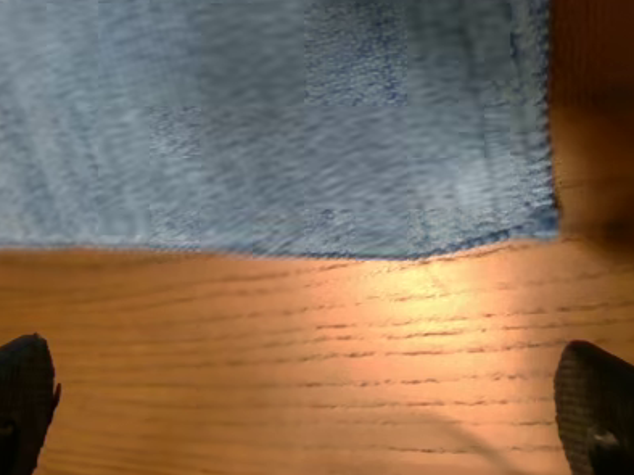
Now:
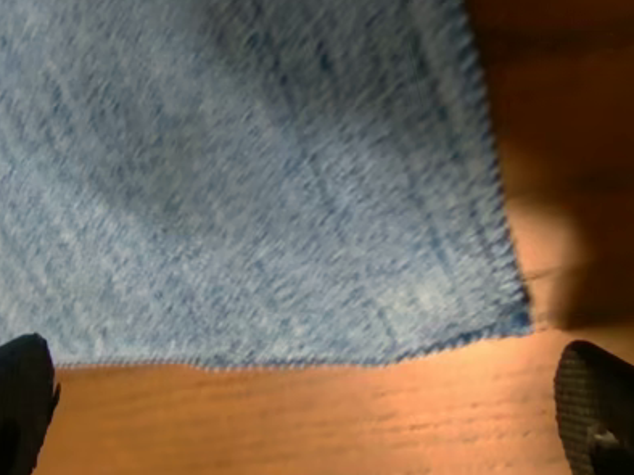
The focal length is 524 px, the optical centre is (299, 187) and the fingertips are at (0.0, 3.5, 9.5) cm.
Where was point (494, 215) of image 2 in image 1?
[539, 120]
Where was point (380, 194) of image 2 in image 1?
[441, 84]
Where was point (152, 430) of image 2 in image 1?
[173, 324]
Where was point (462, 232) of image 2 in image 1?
[509, 130]
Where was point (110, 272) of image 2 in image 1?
[166, 154]
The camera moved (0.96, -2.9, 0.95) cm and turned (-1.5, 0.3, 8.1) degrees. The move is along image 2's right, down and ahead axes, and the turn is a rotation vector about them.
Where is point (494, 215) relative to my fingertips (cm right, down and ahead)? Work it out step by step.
Match in image 1: (539, 120)
Lens distortion: small
Without the rotation = (539, 120) rotated by (1.5, -0.3, -8.1) degrees = (524, 73)
Disparity in y = 73 − 215 = -142 px
Pixels from centre = 73 − 187 = -114 px
Depth = (focal length × move down − pixels from centre × move ahead) / disparity = (524 × (-2.9) − (-114) × 0.95) / (-142) = (-1519.6 − (-108.3)) / (-142) = -1411.3 / (-142) = 9.9 cm
Right of the camera = (x − centre x) × depth / focal length = (494 − 299) × 9.9 / 524 = 3.7 cm
Down from the camera = (y − centre y) × depth / focal length = (215 − 187) × 9.9 / 524 = 0.5 cm
Offset = (right, down, depth) − fingertips = (3.7, 0.5, 9.9) − (0.0, 3.5, 9.5) = (3.7, -3.0, 0.4) cm
Between the fingers? no
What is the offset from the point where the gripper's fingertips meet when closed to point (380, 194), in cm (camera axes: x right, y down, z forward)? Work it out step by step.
Match in image 1: (441, 84)
Lens distortion: small
Without the rotation = (441, 84) rotated by (1.5, -0.3, -8.1) degrees = (422, 51)
Disparity in y = 51 − 194 = -143 px
Pixels from centre = 51 − 187 = -136 px
Depth = (focal length × move down − pixels from centre × move ahead) / disparity = (524 × (-2.9) − (-136) × 0.95) / (-143) = (-1519.6 − (-129.2)) / (-143) = -1390.4 / (-143) = 9.7 cm
Right of the camera = (x − centre x) × depth / focal length = (380 − 299) × 9.7 / 524 = 1.5 cm
Down from the camera = (y − centre y) × depth / focal length = (194 − 187) × 9.7 / 524 = 0.1 cm
Offset = (right, down, depth) − fingertips = (1.5, 0.1, 9.7) − (0.0, 3.5, 9.5) = (1.5, -3.4, 0.2) cm
Between the fingers? no
